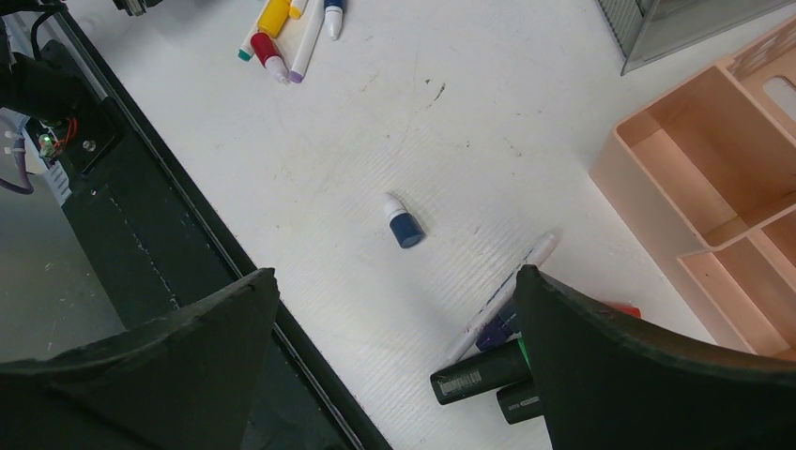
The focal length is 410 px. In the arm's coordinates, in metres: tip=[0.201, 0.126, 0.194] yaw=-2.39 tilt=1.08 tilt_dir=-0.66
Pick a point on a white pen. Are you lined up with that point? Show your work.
White pen: at (545, 244)
Spot straight below the gripper: (465, 290)
Error right in the image ≈ 0.063 m
Error up in the image ≈ 0.034 m
Image right, in the arm's axes = (cos(yaw), sin(yaw)) = (cos(-2.39), sin(-2.39)) = (-0.731, -0.683)
Image up, in the arm's axes = (-sin(yaw), cos(yaw)) = (0.683, -0.731)
Move = error right × image right + error up × image up = 0.063 × (-0.731, -0.683) + 0.034 × (0.683, -0.731) = (-0.023, -0.068) m
New position = tip + move = (0.201, 0.126) + (-0.023, -0.068) = (0.178, 0.058) m
Length of the move = √((-0.023)² + (-0.068)²) = 0.072 m
Lined up (within 0.02 m)? 0.072 ≥ 0.02, so no
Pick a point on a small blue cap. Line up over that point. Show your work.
Small blue cap: at (405, 227)
Spot straight below the gripper: (465, 290)
Error right in the image ≈ -0.043 m
Error up in the image ≈ 0.049 m
Image right, in the arm's axes = (cos(yaw), sin(yaw)) = (cos(-2.39), sin(-2.39)) = (-0.731, -0.683)
Image up, in the arm's axes = (-sin(yaw), cos(yaw)) = (0.683, -0.731)
Move = error right × image right + error up × image up = -0.043 × (-0.731, -0.683) + 0.049 × (0.683, -0.731) = (0.065, -0.006) m
New position = tip + move = (0.201, 0.126) + (0.065, -0.006) = (0.266, 0.120) m
Length of the move = √(0.065² + (-0.006)²) = 0.065 m
Lined up already (within 0.02 m)? 0.065 ≥ 0.02, so no
